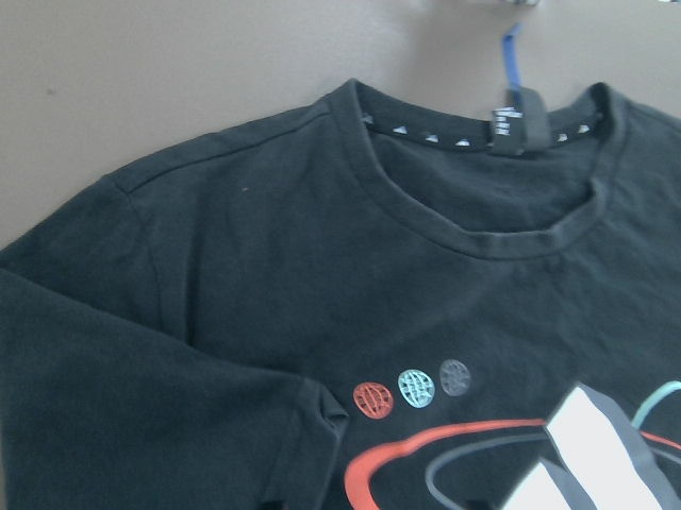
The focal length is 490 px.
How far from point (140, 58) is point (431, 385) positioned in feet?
0.758

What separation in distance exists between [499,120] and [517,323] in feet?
0.424

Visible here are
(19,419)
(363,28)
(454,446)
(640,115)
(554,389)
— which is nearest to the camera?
(19,419)

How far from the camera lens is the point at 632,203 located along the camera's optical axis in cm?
32.7

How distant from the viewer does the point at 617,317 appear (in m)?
0.296

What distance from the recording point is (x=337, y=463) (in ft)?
0.750

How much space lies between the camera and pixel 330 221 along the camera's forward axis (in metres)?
0.263

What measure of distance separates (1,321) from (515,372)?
248 millimetres

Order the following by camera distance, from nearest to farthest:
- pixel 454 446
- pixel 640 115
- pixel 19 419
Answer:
pixel 19 419, pixel 454 446, pixel 640 115

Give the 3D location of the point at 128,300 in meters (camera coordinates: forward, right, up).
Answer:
(0.226, -0.097, -0.019)

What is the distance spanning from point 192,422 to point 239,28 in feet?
0.721

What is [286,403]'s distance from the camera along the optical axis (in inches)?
8.56

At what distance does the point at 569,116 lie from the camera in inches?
13.30

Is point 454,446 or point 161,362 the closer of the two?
point 161,362

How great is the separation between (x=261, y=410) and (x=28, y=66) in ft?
0.683

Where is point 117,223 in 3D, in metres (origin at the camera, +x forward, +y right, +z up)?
(0.235, -0.106, 0.016)

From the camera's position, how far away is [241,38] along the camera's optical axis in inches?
11.33

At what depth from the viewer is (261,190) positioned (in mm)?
262

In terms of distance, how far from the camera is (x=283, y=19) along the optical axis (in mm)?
300

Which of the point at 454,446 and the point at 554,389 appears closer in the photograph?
the point at 454,446

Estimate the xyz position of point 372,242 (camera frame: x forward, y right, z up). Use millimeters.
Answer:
(265, 17, 8)

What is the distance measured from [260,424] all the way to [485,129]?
0.224 m
